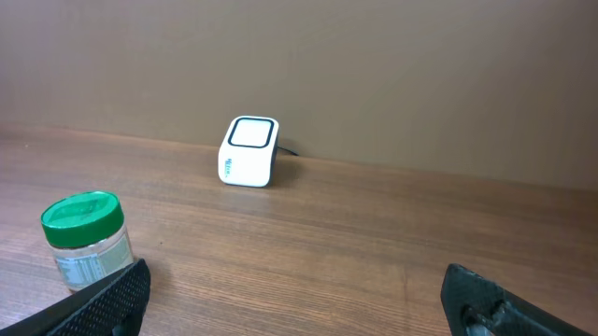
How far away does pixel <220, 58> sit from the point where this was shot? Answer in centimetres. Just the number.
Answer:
59.4
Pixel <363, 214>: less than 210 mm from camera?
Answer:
No.
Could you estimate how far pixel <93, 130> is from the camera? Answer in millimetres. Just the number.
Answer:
719
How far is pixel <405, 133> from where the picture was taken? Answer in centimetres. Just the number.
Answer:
59.3
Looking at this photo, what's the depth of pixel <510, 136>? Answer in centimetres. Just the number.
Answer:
56.0
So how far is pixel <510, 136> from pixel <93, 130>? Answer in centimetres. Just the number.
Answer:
89.8
